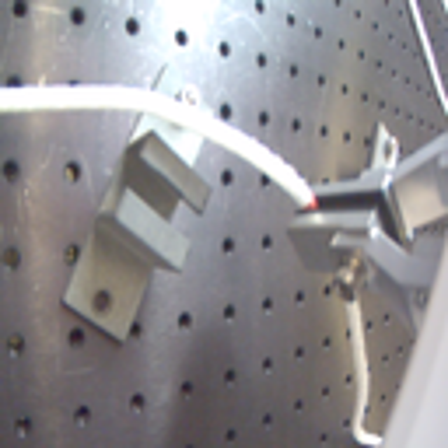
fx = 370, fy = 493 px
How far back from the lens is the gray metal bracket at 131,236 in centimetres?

12.3

